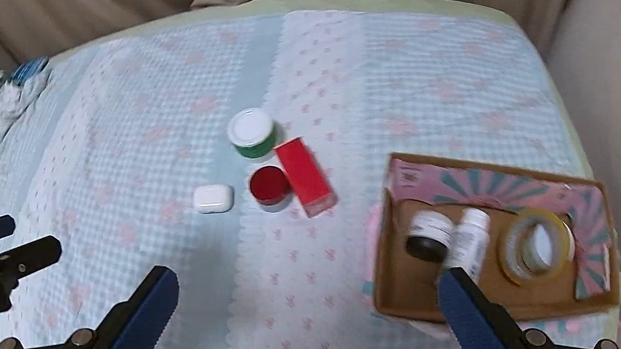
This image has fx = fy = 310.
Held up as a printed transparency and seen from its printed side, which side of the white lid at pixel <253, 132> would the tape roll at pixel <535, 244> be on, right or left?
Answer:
right
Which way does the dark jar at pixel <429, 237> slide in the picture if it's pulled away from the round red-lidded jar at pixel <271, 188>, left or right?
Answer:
right
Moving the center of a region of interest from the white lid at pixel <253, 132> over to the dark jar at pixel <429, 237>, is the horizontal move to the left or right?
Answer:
right
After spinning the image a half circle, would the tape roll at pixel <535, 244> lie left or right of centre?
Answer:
left
